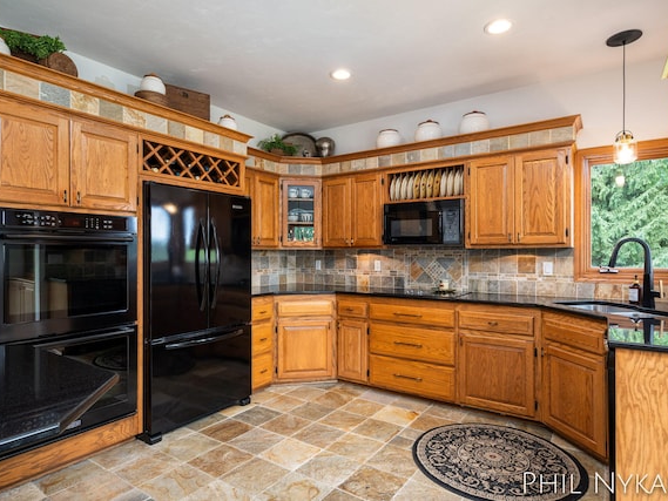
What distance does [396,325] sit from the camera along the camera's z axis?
3594 mm

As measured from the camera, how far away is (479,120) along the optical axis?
3.49 metres

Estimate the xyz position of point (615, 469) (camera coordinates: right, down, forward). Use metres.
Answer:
(1.12, 0.87, 1.57)

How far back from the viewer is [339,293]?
3.94 meters

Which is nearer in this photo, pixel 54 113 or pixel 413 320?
pixel 54 113

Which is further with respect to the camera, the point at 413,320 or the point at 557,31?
the point at 413,320

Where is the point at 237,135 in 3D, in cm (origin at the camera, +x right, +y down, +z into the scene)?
(-82, -98, 342)

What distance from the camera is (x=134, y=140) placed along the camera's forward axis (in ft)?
8.90

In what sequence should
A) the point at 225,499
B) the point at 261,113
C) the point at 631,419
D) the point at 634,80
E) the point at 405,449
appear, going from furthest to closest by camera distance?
the point at 261,113 > the point at 634,80 > the point at 405,449 > the point at 225,499 > the point at 631,419

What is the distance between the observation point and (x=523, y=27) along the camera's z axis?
8.44 feet

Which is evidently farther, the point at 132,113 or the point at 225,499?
the point at 132,113

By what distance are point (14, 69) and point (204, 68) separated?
128 cm

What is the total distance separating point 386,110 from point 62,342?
3.41m

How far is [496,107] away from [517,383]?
242 centimetres

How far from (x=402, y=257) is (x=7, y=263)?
3208 millimetres

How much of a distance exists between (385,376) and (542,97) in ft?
9.29

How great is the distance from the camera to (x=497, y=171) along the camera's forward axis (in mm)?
3345

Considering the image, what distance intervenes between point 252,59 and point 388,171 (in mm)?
1621

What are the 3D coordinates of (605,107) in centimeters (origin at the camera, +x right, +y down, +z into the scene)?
(220, -116, 321)

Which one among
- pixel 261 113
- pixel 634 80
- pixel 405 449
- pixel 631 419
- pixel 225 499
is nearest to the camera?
pixel 631 419

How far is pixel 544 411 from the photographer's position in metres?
2.88

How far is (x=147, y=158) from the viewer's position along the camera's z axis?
2799mm

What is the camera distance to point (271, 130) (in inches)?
182
